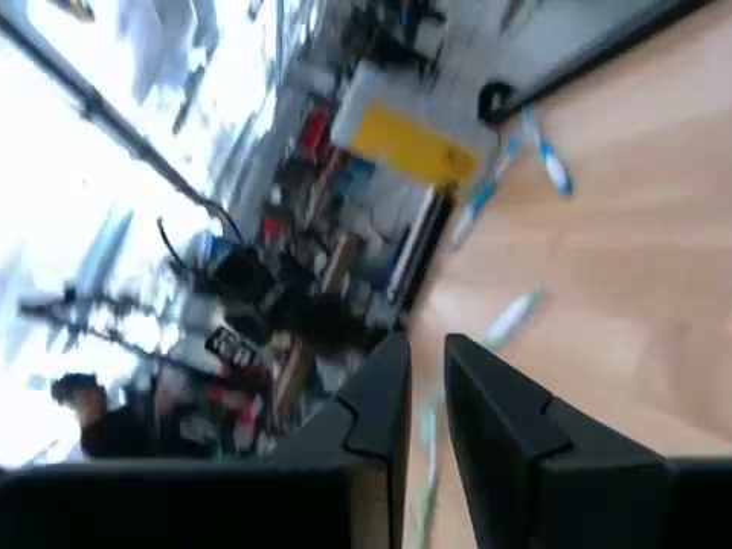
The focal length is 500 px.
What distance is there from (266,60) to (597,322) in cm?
524.2

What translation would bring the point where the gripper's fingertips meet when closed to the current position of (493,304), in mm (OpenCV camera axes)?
(115, 12, 391)

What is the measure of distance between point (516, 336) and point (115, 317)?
9.920 feet

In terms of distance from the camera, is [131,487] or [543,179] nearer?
[131,487]

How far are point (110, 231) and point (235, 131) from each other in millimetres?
1549

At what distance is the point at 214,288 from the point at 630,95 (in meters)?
0.495

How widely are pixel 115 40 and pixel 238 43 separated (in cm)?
123.8

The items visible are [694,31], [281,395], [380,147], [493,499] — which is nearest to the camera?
[493,499]

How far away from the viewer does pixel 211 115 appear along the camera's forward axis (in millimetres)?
4851

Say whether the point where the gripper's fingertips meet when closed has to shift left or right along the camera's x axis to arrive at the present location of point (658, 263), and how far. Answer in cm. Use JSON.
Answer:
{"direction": "right", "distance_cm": 16.8}

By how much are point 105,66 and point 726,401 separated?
4655 millimetres

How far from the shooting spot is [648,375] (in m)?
0.275

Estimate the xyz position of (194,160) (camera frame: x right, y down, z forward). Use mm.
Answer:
(-1649, -1096, 4817)

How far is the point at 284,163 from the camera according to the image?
5058 mm

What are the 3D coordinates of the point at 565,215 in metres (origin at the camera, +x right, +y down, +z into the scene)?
(0.177, -0.052, 0.432)

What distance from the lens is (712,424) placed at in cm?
22.7

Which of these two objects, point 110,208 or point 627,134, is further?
point 110,208

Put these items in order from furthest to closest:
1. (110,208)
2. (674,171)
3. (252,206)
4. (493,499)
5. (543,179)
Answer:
1. (252,206)
2. (110,208)
3. (543,179)
4. (674,171)
5. (493,499)

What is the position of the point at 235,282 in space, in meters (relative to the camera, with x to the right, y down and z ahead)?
(-0.160, 0.010, 0.618)

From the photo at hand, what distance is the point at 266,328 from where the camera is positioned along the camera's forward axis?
569 mm

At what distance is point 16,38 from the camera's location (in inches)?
81.07

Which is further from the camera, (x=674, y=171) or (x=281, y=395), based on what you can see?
(x=281, y=395)

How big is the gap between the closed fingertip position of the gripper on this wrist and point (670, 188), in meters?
0.289

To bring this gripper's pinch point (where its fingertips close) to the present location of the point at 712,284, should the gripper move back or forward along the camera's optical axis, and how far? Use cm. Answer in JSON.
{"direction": "forward", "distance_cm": 14.8}

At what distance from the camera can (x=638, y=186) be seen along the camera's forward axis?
34.9 centimetres

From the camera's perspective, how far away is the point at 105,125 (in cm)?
354.3

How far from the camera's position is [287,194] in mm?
5077
